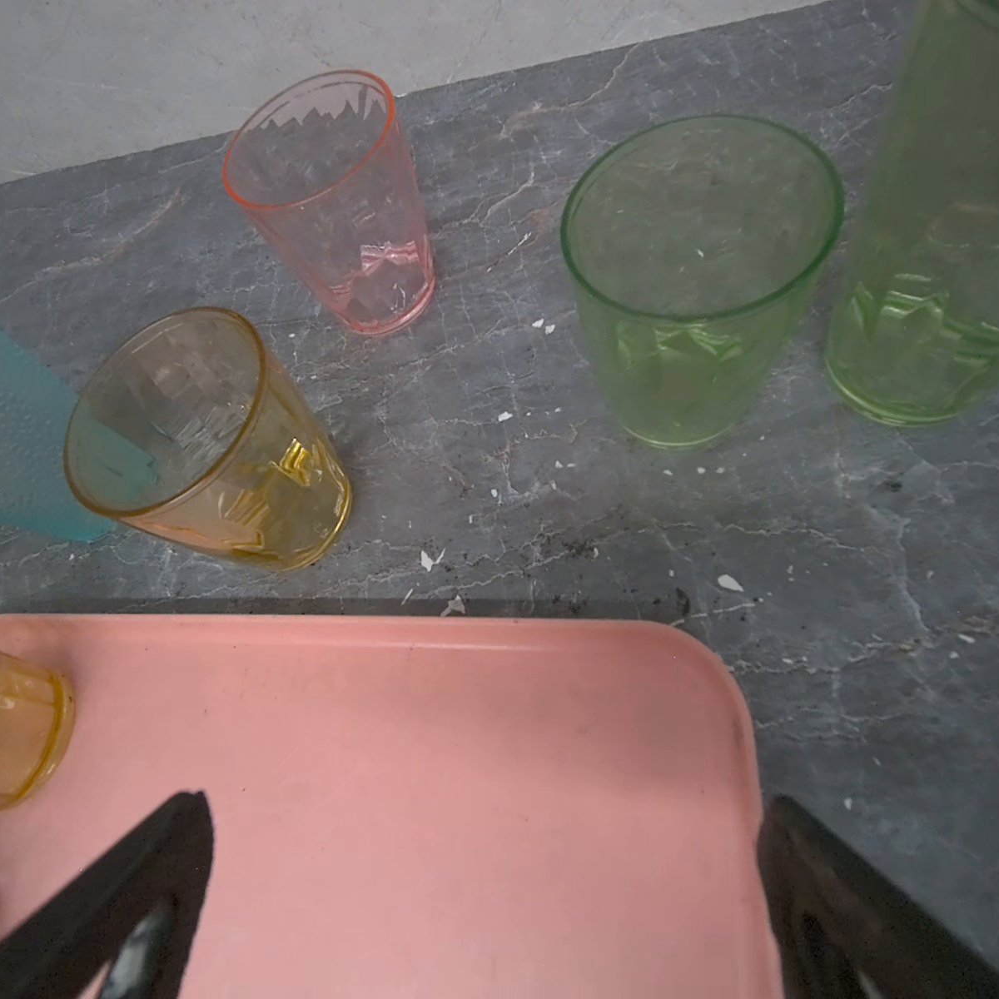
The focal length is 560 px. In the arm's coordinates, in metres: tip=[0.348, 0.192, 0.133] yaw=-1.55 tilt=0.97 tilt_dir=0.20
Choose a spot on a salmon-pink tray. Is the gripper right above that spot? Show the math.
Salmon-pink tray: pixel (487, 796)
Spot straight below the gripper: (562, 812)
Error right in the image ≈ -0.028 m
Error up in the image ≈ 0.006 m
Image right, in the arm's axes = (cos(yaw), sin(yaw)) = (cos(-1.55), sin(-1.55)) = (0.021, -1.000)
Image up, in the arm's axes = (-sin(yaw), cos(yaw)) = (1.000, 0.021)
Move = error right × image right + error up × image up = -0.028 × (0.021, -1.000) + 0.006 × (1.000, 0.021) = (0.005, 0.028) m
Goal = tip + move = (0.348, 0.192) + (0.005, 0.028) = (0.353, 0.220) m
Distance to move = √(0.005² + 0.028²) = 0.028 m
Lined up (within 0.02 m)? 0.028 ≥ 0.02, so no
